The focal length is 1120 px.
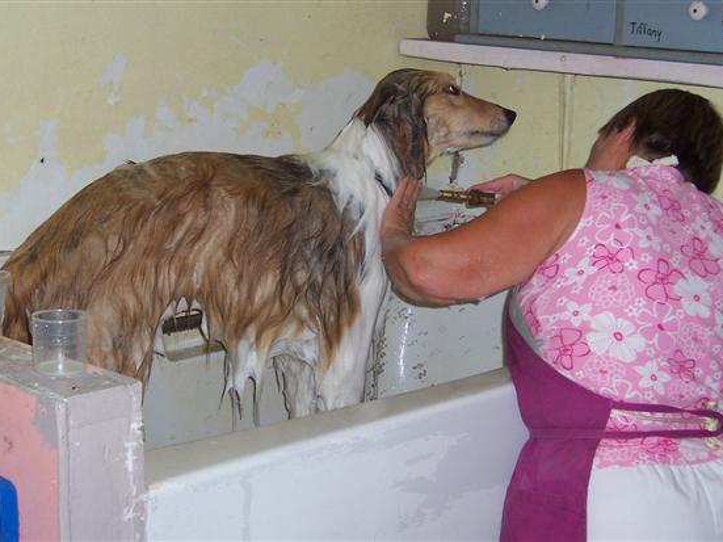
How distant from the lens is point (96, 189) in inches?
89.9

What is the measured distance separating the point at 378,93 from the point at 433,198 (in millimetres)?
605

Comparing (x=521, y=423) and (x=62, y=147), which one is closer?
(x=521, y=423)

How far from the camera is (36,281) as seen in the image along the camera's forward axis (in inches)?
86.1

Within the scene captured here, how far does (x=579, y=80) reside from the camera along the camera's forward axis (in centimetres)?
293

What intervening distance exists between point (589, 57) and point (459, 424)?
121 cm

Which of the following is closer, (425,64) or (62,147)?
(62,147)

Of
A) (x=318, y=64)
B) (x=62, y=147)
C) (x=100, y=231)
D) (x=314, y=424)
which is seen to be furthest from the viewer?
(x=318, y=64)

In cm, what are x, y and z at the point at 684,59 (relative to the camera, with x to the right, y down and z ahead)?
(74, -49, 258)

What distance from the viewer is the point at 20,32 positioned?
2.49 m

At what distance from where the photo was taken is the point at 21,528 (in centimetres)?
155

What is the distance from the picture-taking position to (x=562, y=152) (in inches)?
119

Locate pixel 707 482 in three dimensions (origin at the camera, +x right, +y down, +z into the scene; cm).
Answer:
(56, 34, 182)

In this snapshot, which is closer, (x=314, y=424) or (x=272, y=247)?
(x=314, y=424)

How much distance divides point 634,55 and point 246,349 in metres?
1.15

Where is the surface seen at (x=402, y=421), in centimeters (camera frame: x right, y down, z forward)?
(7, 25, 183)

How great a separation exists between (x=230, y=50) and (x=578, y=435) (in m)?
1.50

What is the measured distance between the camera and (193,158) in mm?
2394

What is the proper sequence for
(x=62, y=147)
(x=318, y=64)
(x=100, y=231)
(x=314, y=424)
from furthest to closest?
(x=318, y=64)
(x=62, y=147)
(x=100, y=231)
(x=314, y=424)

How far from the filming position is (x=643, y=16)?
2.68m

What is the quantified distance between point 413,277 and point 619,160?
0.47 m

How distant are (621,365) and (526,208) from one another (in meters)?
0.29

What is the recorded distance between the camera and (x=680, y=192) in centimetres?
187
